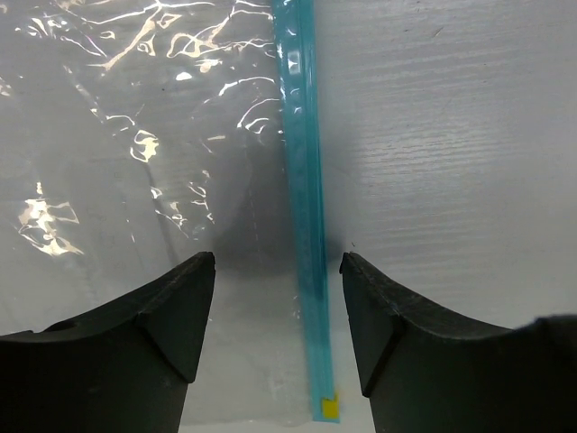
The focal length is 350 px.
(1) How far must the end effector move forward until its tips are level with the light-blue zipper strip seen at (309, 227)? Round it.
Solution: approx. 1 cm
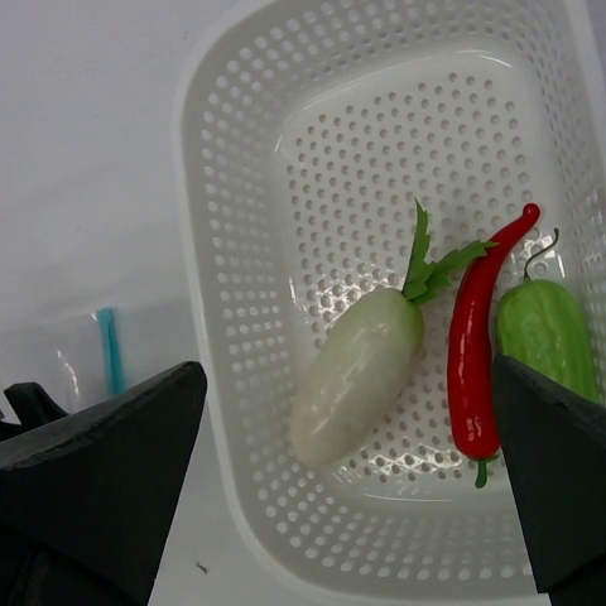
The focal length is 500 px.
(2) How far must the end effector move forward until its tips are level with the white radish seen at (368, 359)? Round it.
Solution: approx. 9 cm
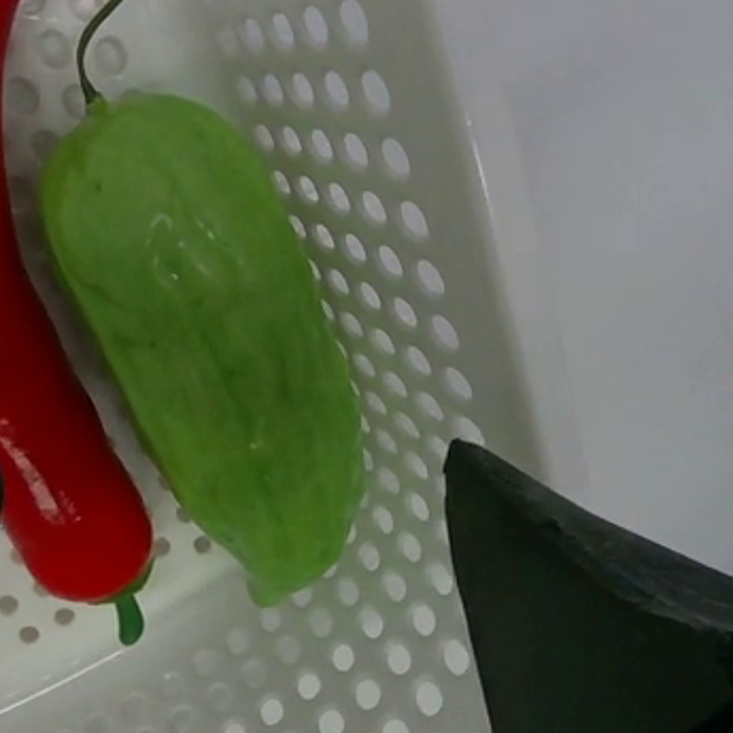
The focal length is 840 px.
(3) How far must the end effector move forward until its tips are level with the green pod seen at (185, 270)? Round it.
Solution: approx. 3 cm
